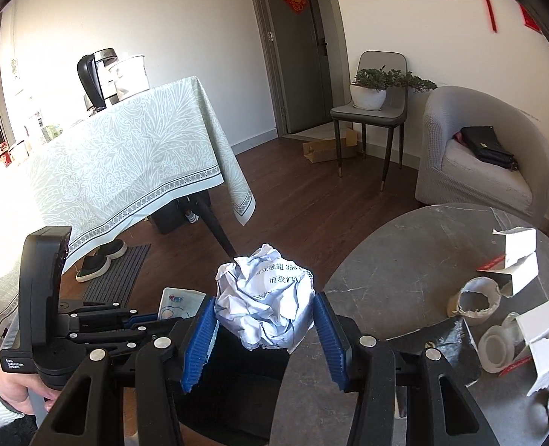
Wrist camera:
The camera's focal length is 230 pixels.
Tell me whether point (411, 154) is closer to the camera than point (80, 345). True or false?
False.

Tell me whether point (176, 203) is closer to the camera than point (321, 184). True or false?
True.

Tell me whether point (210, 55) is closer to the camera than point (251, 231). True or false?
False.

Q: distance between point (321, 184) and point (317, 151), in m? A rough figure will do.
0.4 m.

